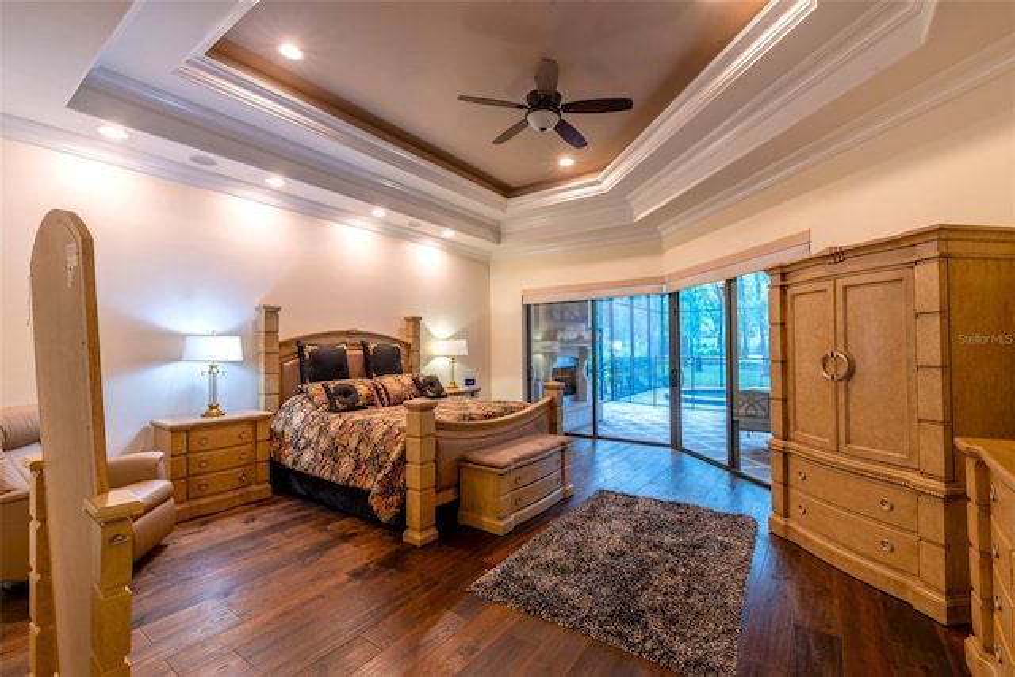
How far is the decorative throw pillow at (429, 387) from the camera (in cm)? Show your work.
Opposite edges: (413, 377), (446, 395)
Actual size ≈ 40.4 cm
Apparent size = sqrt((446 - 413)^2 + (395 - 377)^2) = 38 px
Focal length ≈ 450 px
Depth = focal length * actual size / apparent size = 450 * 40.4 / 38 = 478.4 cm
